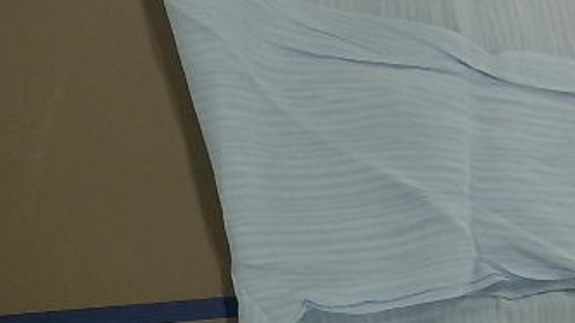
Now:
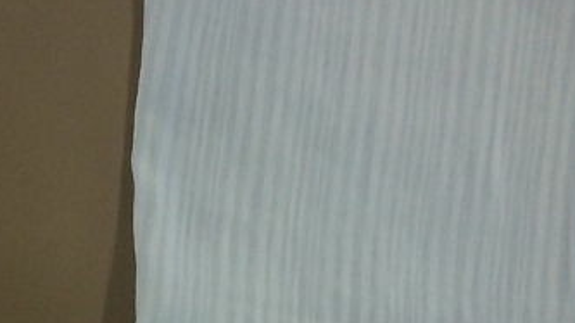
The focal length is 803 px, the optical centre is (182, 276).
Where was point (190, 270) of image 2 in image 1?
out of view
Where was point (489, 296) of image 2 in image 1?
out of view
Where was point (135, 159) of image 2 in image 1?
out of view
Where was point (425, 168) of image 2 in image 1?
out of view
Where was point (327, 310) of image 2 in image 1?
out of view
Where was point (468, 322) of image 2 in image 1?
out of view
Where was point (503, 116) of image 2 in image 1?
out of view
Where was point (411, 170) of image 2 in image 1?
out of view
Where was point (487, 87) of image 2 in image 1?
out of view
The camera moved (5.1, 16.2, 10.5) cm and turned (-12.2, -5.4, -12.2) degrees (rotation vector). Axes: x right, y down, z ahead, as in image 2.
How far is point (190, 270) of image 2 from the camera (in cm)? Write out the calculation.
Same point in image 1: out of view, so can't triangulate
Estimated depth ≈ 24.5 cm
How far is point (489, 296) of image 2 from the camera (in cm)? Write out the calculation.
Same point in image 1: out of view, so can't triangulate
Estimated depth ≈ 25.2 cm
